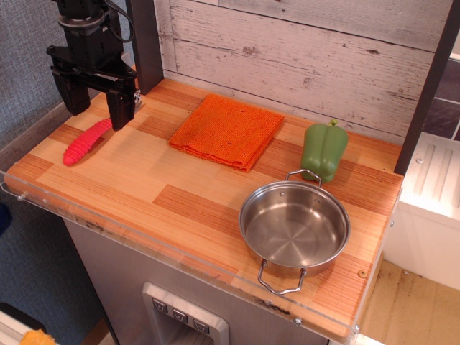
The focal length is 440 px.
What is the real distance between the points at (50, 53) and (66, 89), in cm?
3.6
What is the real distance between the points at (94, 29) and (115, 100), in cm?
6.7
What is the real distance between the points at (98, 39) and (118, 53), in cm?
3.6
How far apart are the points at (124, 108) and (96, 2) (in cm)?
9.7
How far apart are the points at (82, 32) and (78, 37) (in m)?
0.008
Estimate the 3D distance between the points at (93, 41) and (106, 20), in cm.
2.3
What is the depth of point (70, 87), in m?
0.442
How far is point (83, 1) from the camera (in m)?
0.365
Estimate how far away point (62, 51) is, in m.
0.428
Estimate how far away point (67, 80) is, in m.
0.432
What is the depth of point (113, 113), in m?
0.428
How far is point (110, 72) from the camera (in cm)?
40.4
